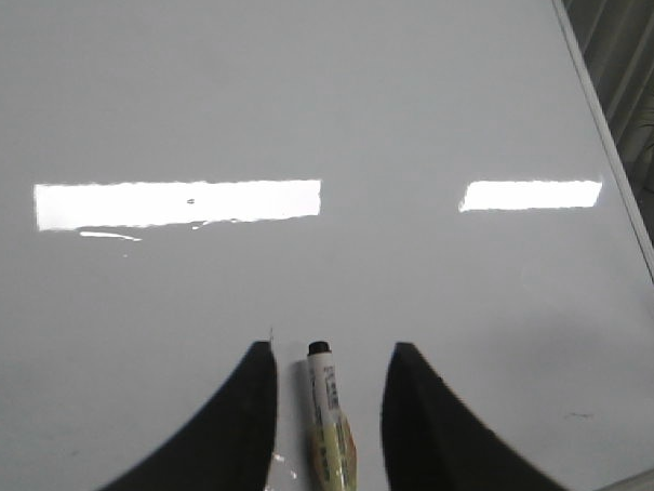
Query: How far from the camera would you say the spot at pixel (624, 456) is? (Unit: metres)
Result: 0.467 metres
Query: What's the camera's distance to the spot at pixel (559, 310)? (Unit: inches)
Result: 19.2 inches
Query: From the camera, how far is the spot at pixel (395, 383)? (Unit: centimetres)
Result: 10.1 centimetres
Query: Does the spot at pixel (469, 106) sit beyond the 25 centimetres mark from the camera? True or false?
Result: true
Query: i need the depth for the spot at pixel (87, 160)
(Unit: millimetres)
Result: 329 millimetres
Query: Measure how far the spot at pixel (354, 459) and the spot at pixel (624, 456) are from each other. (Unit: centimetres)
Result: 27.5 centimetres
